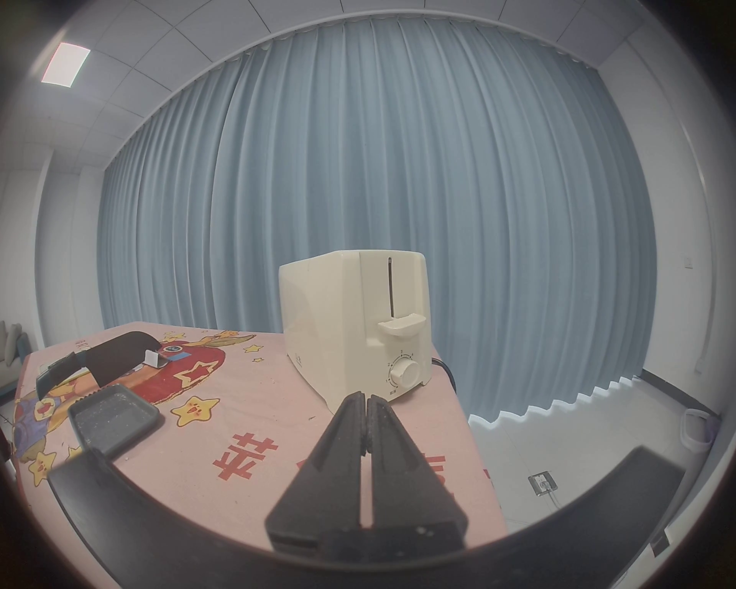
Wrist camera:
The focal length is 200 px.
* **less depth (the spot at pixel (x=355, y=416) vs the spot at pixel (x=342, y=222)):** The spot at pixel (x=355, y=416)
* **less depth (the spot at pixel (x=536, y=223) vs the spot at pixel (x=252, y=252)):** The spot at pixel (x=536, y=223)
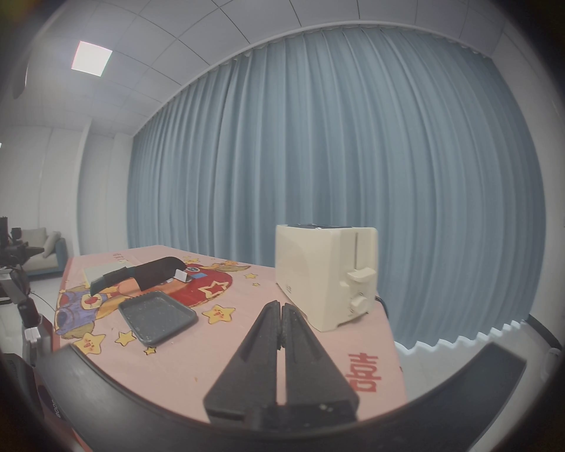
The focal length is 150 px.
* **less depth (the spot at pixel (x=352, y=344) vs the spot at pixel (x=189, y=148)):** The spot at pixel (x=352, y=344)
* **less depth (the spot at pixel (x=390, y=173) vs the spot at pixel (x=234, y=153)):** The spot at pixel (x=390, y=173)
